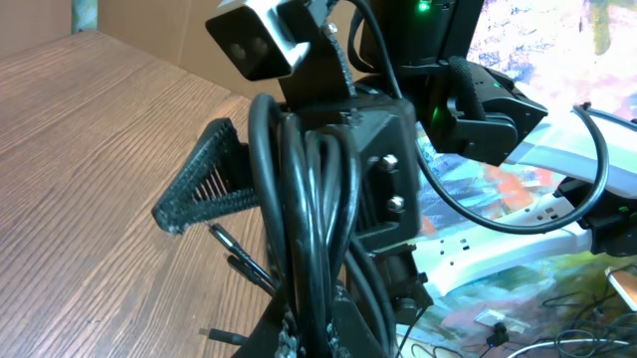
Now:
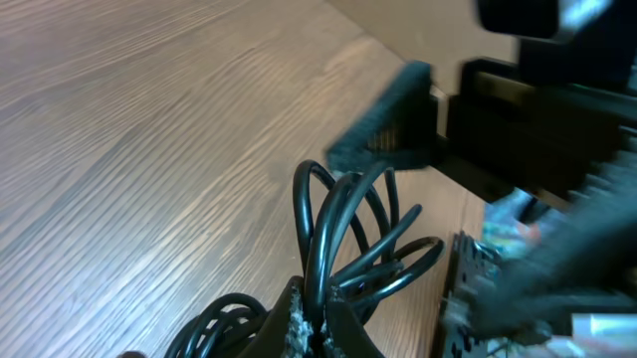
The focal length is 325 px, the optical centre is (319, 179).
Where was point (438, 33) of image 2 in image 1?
hidden
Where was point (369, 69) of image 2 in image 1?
[243, 123]
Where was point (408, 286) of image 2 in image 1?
hidden
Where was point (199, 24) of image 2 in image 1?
[56, 120]
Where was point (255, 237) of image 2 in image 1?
[149, 309]
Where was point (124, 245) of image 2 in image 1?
out of view
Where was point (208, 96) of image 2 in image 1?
[77, 187]
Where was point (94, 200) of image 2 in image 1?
out of view
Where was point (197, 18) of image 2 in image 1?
[53, 114]
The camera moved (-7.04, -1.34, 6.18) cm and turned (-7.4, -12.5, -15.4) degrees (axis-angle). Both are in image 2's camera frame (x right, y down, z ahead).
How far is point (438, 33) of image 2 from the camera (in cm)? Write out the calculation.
In image 1: hidden, so can't triangulate
Depth by eye: about 74.0 cm
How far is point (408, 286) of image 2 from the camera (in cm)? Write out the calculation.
In image 1: hidden, so can't triangulate
Depth by eye: about 46.9 cm
